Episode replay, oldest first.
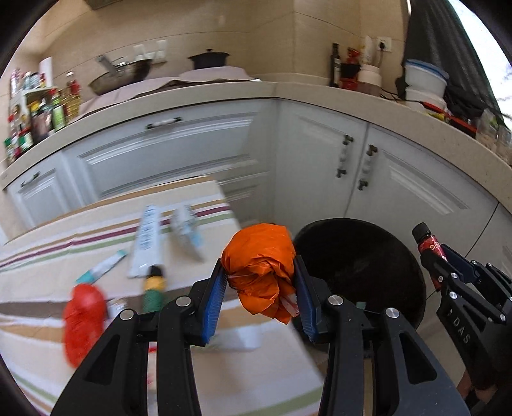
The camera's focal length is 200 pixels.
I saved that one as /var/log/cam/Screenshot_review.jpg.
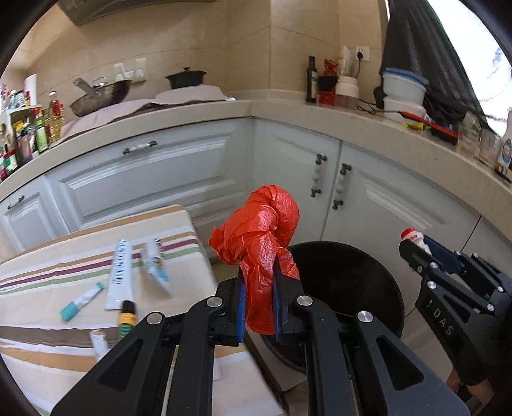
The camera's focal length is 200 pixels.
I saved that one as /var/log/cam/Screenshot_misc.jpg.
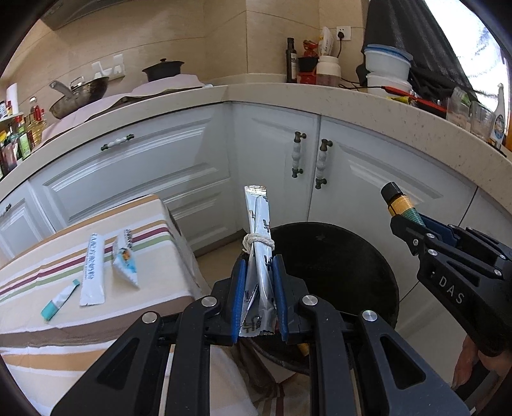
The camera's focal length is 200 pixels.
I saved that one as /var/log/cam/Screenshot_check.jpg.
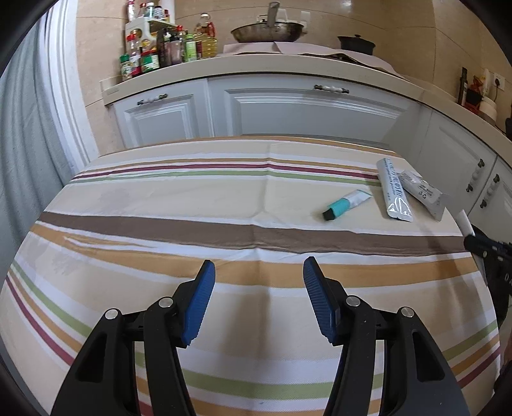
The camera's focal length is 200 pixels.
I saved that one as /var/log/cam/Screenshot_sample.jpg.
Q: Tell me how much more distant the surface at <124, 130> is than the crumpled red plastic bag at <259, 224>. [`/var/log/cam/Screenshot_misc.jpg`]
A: Approximately 0.344 m
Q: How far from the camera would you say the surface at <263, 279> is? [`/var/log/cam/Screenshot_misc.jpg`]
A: Approximately 0.100 m
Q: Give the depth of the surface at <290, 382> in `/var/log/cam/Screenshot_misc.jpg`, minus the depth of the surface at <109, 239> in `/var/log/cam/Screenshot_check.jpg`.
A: 0.104 m
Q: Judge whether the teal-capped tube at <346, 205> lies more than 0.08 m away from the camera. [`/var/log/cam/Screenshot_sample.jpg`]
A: Yes
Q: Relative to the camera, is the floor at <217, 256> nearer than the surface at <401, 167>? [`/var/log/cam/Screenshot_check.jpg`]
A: No
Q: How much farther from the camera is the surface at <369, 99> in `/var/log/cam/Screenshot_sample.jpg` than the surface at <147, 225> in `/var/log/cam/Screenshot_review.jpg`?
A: 0.289 m
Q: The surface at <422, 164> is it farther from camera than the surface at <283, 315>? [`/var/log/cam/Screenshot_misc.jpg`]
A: Yes
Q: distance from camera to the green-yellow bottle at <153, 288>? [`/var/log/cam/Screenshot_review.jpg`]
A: Approximately 0.161 m
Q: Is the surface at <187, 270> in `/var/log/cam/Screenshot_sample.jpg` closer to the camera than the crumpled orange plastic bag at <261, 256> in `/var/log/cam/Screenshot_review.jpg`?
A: No
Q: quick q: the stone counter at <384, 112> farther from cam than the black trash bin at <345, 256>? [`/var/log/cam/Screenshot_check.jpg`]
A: No
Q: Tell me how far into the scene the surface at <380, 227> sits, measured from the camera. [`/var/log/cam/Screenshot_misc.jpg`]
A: Approximately 0.371 m
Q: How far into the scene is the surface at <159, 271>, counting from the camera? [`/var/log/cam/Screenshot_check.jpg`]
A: Approximately 0.206 m
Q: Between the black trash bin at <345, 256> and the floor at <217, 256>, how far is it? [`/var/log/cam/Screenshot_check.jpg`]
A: Approximately 0.756 m
